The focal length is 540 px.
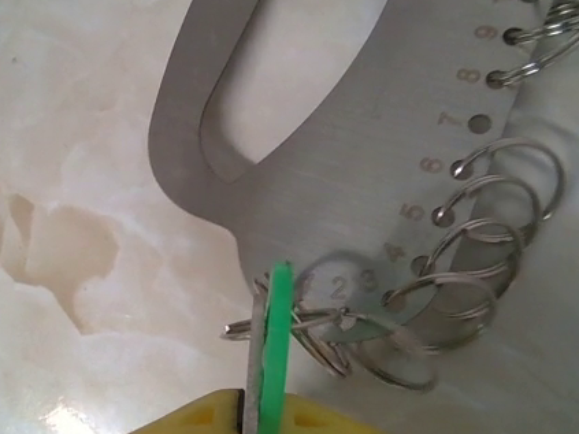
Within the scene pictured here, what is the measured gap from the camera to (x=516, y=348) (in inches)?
4.35

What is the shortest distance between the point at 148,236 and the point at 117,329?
24 millimetres

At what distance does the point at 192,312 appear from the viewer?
12.8 cm

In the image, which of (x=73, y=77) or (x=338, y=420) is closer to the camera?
(x=338, y=420)

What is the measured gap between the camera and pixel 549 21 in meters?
0.121

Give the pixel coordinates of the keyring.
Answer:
(494,204)

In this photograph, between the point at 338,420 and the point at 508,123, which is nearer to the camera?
the point at 338,420

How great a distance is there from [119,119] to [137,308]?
0.051 m

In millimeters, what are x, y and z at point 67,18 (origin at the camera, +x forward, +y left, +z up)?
(155, 66, 59)

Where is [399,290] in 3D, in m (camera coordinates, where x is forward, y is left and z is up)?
(0.112, -0.022, -0.015)

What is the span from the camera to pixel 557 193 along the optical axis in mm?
114

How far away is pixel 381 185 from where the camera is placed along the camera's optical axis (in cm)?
12.2

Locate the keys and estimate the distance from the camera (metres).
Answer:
(278, 325), 0.065 metres

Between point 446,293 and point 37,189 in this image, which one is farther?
point 37,189

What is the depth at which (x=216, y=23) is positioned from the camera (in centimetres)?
14.2

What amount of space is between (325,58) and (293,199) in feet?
0.118

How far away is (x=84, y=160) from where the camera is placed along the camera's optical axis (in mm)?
144

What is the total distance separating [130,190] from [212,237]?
27mm

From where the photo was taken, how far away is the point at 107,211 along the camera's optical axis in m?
0.139
